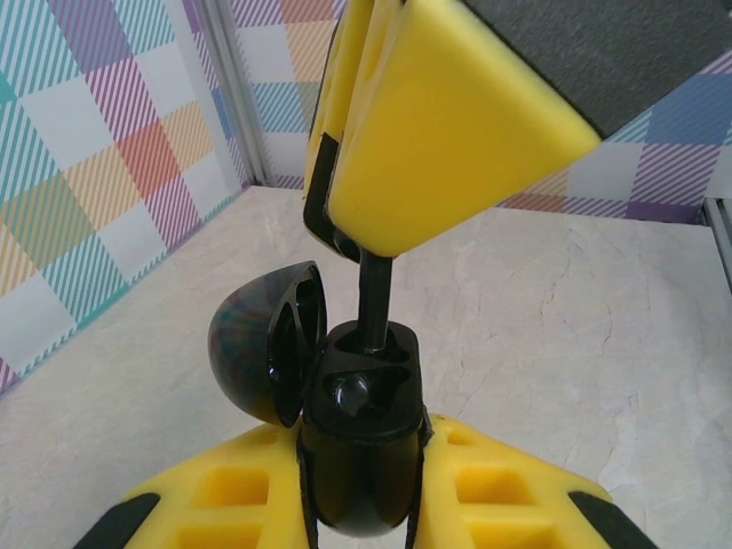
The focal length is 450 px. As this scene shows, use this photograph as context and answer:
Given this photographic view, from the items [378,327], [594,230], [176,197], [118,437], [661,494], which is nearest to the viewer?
[378,327]

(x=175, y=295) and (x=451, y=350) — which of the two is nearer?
(x=451, y=350)

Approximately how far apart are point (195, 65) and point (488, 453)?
803 mm

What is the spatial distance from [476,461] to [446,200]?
40 millimetres

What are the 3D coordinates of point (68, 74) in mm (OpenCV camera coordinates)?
(-355, -245, 542)

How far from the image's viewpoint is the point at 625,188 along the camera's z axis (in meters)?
0.647

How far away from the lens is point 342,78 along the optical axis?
3.90 inches

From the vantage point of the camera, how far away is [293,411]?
2.88 inches

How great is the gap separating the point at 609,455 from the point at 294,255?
438 millimetres

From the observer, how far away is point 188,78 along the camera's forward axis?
71.3 cm

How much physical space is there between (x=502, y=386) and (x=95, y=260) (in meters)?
0.539

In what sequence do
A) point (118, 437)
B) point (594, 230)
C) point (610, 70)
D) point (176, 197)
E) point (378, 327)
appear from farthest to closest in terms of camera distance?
point (176, 197), point (594, 230), point (118, 437), point (378, 327), point (610, 70)

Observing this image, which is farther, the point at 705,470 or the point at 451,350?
the point at 451,350

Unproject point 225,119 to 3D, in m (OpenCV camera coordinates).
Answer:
(-0.240, -0.281, 0.805)

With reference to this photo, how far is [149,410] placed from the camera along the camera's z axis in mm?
447

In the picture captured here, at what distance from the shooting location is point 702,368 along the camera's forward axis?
1.319 ft

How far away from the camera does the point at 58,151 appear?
541 millimetres

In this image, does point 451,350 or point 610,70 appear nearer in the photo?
point 610,70

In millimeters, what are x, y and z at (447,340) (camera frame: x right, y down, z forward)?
(92, 67, 470)

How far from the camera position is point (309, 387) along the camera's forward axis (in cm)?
7.8

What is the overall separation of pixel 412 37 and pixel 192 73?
30.49 inches

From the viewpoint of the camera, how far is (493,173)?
0.223 ft

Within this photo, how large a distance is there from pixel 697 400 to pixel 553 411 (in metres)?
0.120
